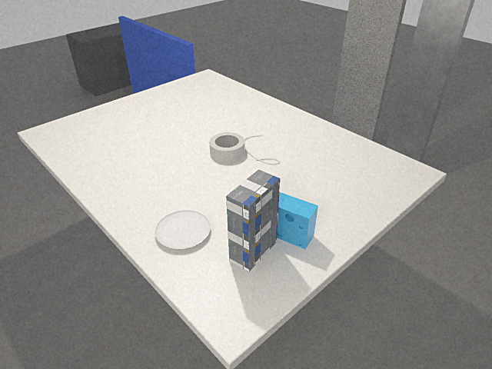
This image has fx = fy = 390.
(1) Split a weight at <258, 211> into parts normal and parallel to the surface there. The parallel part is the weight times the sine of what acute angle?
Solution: Approximately 90°
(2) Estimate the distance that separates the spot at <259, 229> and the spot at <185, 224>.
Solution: Approximately 24.1 cm
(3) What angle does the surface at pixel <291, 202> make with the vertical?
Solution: Approximately 90°
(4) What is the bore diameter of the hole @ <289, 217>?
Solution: Approximately 2.3 cm
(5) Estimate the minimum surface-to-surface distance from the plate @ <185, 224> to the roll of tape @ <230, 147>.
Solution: Approximately 24.5 cm
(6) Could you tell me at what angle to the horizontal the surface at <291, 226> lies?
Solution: Approximately 90°
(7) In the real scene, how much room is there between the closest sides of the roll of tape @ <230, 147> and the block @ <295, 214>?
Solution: Approximately 29.4 cm
